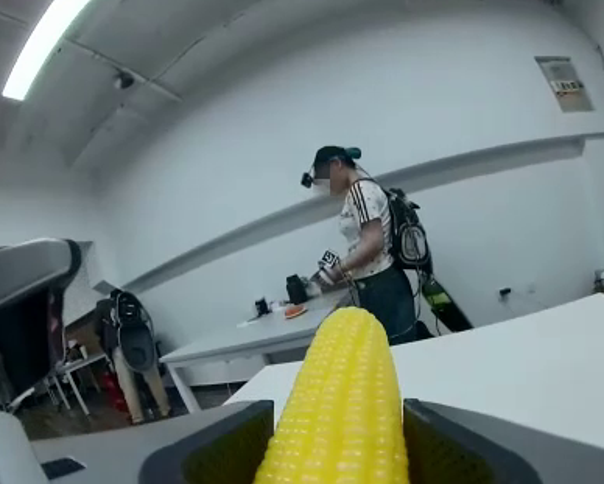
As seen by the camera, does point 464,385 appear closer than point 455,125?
Yes

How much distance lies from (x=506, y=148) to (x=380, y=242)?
4.838 ft

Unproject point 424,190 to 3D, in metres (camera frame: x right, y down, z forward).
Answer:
(0.896, -0.411, 1.626)

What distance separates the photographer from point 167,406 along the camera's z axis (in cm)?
181.3

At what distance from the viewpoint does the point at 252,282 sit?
82.14 inches

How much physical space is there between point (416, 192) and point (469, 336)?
151.7cm

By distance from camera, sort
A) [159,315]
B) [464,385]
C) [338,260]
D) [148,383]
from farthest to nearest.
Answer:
[159,315] > [148,383] > [338,260] > [464,385]

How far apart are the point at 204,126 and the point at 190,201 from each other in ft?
2.351

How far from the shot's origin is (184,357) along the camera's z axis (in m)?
1.110

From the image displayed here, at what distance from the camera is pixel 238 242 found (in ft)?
6.996

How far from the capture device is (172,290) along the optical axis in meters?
2.416

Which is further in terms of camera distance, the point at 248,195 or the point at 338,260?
the point at 248,195

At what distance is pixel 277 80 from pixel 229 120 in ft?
1.782

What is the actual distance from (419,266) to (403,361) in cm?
73.1

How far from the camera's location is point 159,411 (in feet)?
5.883

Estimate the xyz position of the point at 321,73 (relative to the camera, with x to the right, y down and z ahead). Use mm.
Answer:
(120, -1395, 1799)

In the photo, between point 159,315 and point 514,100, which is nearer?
point 514,100

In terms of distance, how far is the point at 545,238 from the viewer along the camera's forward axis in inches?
50.41

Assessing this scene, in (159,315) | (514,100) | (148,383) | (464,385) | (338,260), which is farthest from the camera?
(159,315)

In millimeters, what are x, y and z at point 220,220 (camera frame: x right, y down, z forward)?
(-721, -202, 2092)

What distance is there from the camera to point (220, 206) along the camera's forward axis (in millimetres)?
2093

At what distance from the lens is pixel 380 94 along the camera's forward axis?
1646mm

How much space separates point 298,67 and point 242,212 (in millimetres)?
1327
